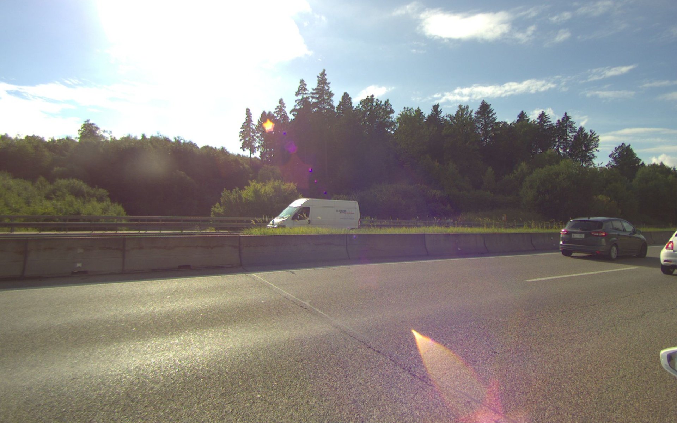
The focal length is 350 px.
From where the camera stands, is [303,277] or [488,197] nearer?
[303,277]

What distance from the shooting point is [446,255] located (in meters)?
13.1

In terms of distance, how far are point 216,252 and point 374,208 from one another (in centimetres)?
1345

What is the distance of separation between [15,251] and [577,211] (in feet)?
256

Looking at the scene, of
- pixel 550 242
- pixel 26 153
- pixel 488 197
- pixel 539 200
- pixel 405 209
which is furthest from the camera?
pixel 26 153

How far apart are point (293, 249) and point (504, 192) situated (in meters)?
71.2

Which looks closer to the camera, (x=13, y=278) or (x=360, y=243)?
(x=13, y=278)

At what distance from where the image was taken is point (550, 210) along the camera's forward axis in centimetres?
5904

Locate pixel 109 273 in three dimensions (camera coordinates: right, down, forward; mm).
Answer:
(-5345, 1317, 8029)

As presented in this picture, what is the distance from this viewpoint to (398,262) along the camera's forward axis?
36.1 ft

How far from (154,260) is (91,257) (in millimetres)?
1270

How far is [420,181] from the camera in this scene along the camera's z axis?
241 ft

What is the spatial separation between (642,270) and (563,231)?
144 inches

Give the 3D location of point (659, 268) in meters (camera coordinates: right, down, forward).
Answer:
(8.69, 1.43, 9.48)

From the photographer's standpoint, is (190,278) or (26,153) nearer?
(190,278)

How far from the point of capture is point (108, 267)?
8.03 m

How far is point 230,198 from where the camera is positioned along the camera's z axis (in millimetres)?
31510

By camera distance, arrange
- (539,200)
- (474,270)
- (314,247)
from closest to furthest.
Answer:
1. (474,270)
2. (314,247)
3. (539,200)

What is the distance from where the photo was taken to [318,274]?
8.77 meters

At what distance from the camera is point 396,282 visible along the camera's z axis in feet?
25.5

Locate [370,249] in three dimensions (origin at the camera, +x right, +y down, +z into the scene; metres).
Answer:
(1.01, 1.17, 11.96)

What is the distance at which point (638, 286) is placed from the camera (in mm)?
7735

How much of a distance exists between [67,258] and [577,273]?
42.0ft
